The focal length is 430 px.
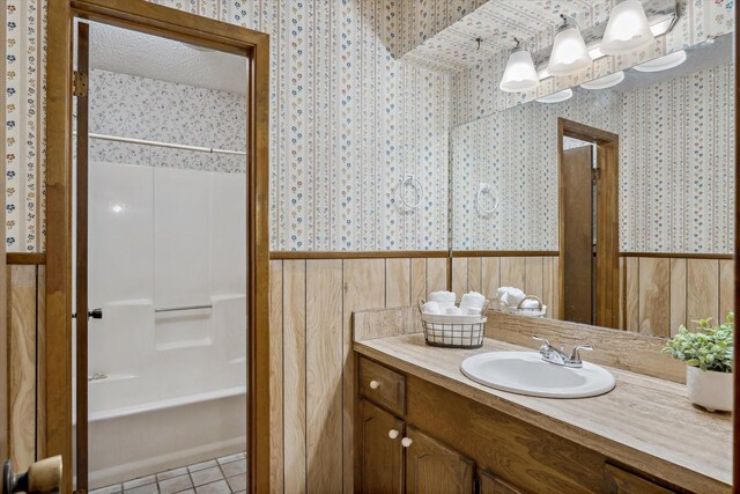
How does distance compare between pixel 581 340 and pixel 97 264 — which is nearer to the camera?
pixel 581 340

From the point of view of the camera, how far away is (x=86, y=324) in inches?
66.0

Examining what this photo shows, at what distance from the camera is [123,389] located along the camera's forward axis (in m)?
2.79

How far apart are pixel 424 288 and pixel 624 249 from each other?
90 cm

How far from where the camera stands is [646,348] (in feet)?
4.62

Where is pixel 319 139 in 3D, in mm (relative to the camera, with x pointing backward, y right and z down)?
(-1850, -216, -462)

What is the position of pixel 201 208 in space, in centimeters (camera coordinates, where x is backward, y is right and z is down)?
(-317, -124, -28)

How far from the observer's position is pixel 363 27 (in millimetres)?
1968

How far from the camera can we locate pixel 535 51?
1.81 meters

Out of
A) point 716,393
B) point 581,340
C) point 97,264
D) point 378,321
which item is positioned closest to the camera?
point 716,393

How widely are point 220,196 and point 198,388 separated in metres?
1.40

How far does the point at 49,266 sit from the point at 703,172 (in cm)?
203

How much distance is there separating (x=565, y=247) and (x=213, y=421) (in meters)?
2.18

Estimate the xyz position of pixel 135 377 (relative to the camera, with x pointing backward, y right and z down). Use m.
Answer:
(-2.85, -1.55, 0.86)

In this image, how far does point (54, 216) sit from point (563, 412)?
158 centimetres

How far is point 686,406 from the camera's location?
113cm

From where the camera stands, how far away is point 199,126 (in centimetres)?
338

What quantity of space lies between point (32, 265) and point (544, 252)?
1831 mm

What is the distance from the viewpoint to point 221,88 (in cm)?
342

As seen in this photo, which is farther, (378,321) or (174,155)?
(174,155)

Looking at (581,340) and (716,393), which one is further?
(581,340)

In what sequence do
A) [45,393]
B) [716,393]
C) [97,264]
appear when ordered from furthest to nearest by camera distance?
[97,264], [45,393], [716,393]

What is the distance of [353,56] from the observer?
1.94 metres
